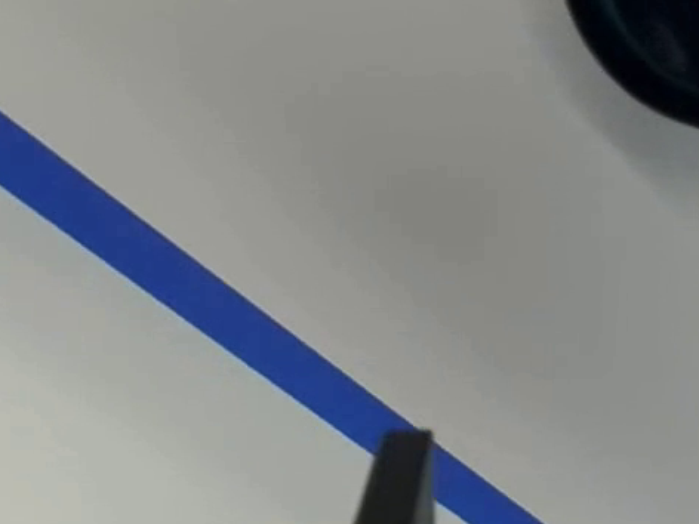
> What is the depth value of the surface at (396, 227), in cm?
38.4 centimetres
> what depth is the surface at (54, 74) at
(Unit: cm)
36.4 centimetres
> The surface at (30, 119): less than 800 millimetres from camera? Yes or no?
yes
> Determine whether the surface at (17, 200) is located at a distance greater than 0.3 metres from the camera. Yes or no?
yes
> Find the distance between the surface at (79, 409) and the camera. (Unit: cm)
44.1 centimetres
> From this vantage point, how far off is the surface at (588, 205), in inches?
14.7 inches
